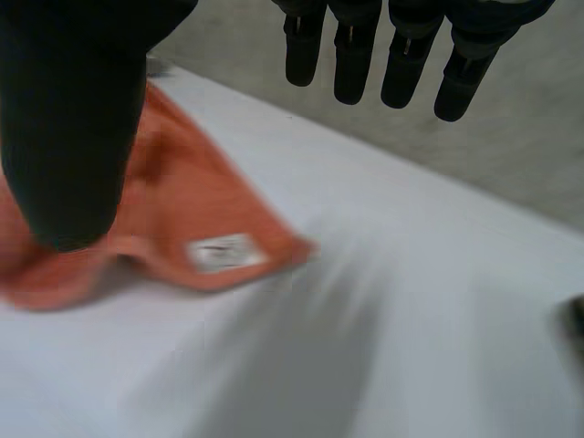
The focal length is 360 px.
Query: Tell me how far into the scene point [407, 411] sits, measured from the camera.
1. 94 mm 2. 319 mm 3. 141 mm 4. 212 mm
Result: 4
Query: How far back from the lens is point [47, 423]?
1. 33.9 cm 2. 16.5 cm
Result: 2
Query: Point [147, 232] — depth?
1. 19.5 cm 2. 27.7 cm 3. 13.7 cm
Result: 2
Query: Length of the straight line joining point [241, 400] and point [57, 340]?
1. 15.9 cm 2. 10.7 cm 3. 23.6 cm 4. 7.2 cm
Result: 2
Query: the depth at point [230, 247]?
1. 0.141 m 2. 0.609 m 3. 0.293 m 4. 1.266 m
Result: 3
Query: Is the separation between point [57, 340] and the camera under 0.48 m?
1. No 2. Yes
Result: 2
